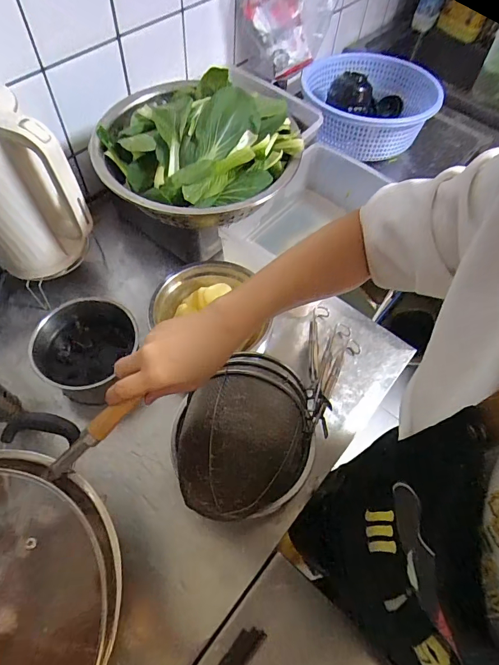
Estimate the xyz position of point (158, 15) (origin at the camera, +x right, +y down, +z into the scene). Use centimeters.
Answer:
(-16.2, -56.4, 71.8)

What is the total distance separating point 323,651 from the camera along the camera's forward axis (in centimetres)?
48.0

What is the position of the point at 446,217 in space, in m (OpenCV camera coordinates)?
(0.158, -0.092, 0.325)

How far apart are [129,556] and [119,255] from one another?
519 millimetres

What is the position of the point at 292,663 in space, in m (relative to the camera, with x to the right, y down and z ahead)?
(0.051, 0.393, 0.478)

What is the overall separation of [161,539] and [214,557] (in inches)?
2.97

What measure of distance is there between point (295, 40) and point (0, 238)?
0.715 metres

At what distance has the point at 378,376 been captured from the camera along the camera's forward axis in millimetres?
678

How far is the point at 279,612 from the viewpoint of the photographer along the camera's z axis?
1.646ft

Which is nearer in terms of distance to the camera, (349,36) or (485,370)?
(485,370)

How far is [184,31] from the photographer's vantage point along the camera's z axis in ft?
2.736

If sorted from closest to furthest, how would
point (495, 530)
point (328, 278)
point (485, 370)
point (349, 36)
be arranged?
point (495, 530) → point (485, 370) → point (328, 278) → point (349, 36)

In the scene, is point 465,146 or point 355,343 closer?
point 355,343

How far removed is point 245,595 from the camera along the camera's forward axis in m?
0.512

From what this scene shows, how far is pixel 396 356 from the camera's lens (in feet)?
2.273

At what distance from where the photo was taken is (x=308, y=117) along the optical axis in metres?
0.785

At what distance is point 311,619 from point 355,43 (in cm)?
134.2

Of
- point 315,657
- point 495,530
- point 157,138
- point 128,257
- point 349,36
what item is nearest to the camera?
point 495,530

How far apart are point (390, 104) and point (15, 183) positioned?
2.678 ft

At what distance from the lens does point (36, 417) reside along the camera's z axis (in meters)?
0.449

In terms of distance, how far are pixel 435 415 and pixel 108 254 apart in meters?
0.668

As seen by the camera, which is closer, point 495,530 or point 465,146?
point 495,530

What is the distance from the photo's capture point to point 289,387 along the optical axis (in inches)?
19.69
